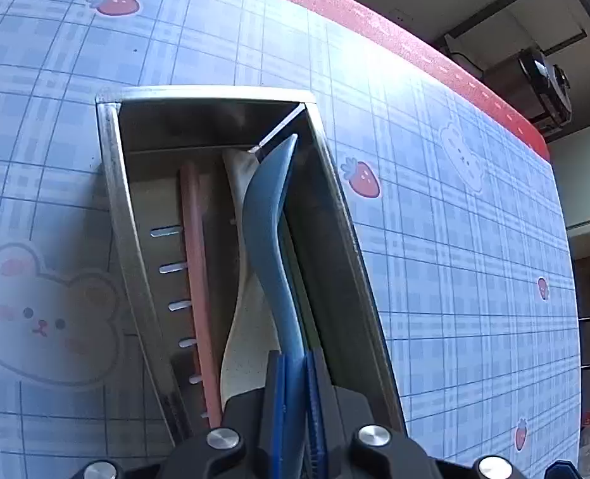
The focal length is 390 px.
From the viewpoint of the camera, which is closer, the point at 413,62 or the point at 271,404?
the point at 271,404

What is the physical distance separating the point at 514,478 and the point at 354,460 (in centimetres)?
3.5

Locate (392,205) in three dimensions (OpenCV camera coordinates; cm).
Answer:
(6.3, -2.2, 24.9)

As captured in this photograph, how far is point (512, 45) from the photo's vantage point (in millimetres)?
1168

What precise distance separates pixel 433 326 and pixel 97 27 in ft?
0.889

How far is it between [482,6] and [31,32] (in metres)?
1.332

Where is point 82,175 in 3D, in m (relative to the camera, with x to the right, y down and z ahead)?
(-0.091, -0.029, 0.149)

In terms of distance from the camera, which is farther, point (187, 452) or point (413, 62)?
point (413, 62)

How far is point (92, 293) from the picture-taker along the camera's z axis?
0.141 metres

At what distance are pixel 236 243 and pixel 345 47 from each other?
7.28 inches

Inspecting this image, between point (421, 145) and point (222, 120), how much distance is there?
0.181m

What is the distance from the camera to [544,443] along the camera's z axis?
0.309 meters

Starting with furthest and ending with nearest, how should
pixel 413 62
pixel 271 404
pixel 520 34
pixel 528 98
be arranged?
pixel 520 34, pixel 528 98, pixel 413 62, pixel 271 404

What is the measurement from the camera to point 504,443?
267 millimetres

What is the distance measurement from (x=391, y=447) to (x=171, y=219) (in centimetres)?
13.1

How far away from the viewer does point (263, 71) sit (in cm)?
21.9

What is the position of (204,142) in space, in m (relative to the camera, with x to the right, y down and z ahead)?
(-0.042, -0.046, 0.175)

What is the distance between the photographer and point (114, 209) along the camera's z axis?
116 millimetres

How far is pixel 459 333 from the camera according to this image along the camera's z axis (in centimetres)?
25.8

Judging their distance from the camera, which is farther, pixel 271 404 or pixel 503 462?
pixel 271 404

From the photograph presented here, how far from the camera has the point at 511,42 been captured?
1.158 m

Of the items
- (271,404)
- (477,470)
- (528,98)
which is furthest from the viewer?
(528,98)

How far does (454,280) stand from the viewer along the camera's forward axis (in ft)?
0.880
